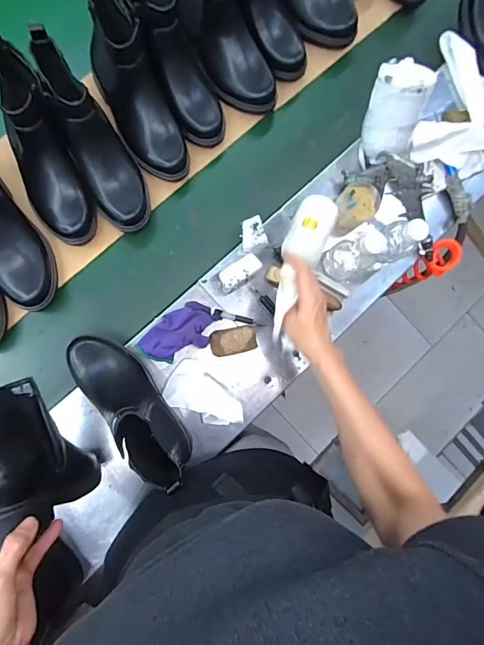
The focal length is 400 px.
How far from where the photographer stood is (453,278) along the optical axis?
5.322 feet

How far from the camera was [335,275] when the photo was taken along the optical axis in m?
0.690

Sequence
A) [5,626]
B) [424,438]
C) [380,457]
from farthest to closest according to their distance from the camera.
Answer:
1. [424,438]
2. [380,457]
3. [5,626]

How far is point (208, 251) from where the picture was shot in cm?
71.5

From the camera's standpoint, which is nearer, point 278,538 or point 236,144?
point 278,538

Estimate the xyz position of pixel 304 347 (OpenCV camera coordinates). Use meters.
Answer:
(0.083, 0.034, 0.528)

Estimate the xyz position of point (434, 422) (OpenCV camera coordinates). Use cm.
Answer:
(75.1, 39.3, 154.4)

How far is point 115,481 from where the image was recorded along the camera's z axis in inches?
23.84

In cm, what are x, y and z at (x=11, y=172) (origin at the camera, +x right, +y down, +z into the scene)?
(-37.6, -24.3, 64.7)

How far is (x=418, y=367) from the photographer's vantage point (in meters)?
1.594

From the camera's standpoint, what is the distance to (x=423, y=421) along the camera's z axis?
1547 mm

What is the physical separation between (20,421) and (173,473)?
18.4cm

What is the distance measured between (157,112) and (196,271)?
26.0 centimetres

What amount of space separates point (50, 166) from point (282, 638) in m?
0.649

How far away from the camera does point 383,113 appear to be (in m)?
0.625

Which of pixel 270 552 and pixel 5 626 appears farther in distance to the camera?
pixel 5 626

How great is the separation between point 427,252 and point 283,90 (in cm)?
39.5

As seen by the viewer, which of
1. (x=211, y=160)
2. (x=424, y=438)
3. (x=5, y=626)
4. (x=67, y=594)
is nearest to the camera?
(x=5, y=626)

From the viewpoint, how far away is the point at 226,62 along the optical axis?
696 millimetres

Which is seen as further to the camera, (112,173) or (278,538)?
(112,173)

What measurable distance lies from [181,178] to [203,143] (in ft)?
0.234

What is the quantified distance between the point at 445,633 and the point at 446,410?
1.558 m

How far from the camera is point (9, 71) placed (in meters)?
0.544
